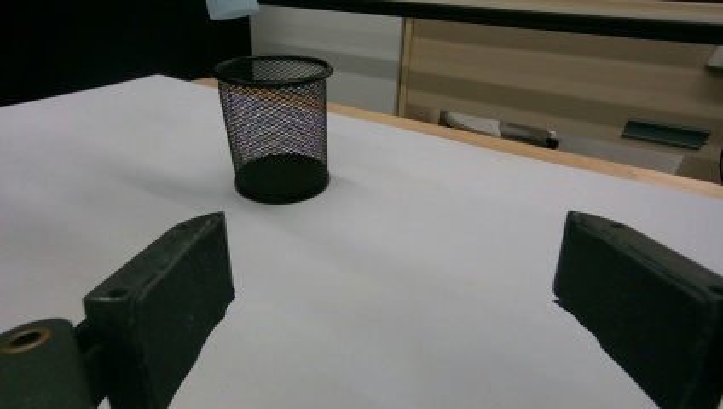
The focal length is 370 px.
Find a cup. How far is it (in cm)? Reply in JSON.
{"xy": [275, 128], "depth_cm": 26.7}
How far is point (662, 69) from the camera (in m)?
1.09
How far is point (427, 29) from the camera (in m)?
1.37
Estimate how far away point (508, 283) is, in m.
0.23
